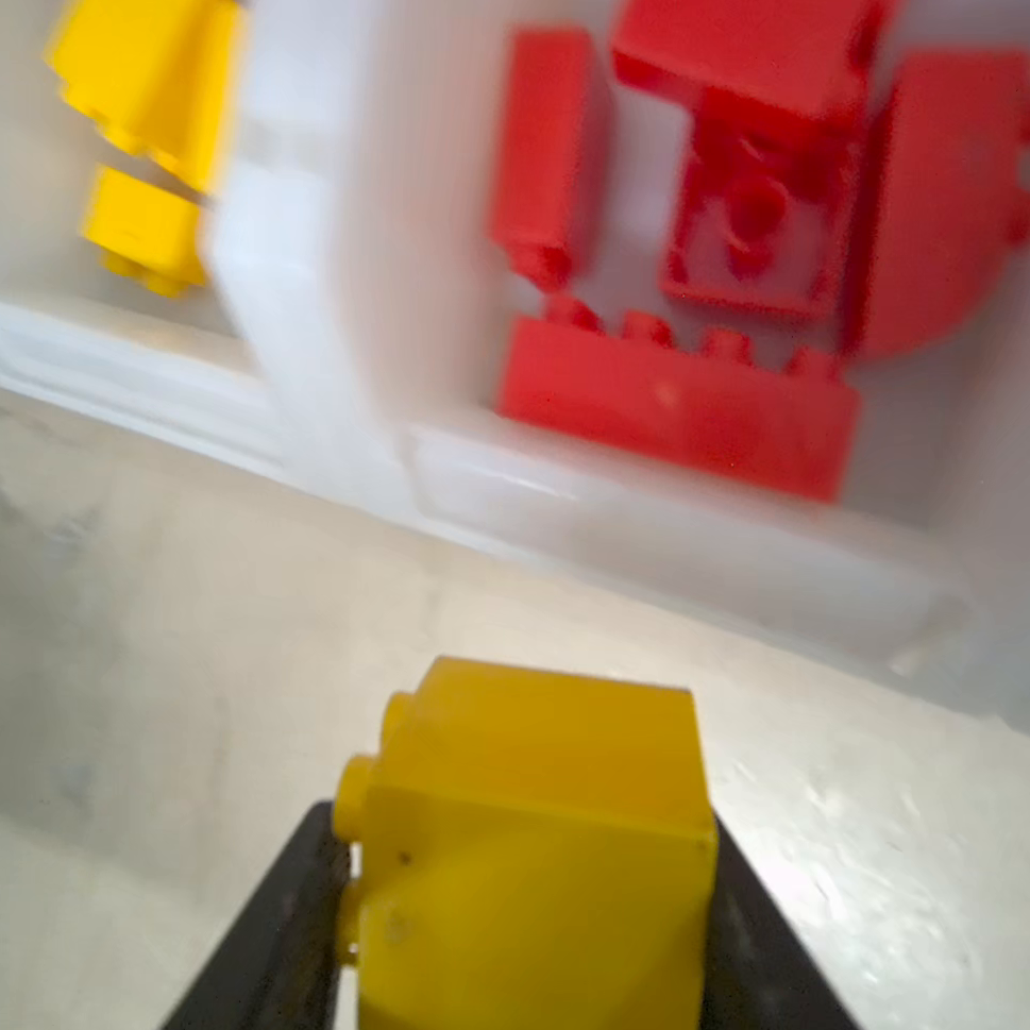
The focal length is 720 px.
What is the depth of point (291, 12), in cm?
10.4
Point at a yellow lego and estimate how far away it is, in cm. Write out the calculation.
Pixel: (530, 820)
Edges: (361, 854), (711, 894)
Span in the image = √((711 - 361)² + (894 - 854)²) = 352 px
True span ≈ 3.9 cm
Depth = focal length · true span / span in the image = 720 · 3.9 / 352 = 8.0 cm
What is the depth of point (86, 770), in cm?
22.0
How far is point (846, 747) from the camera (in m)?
0.155
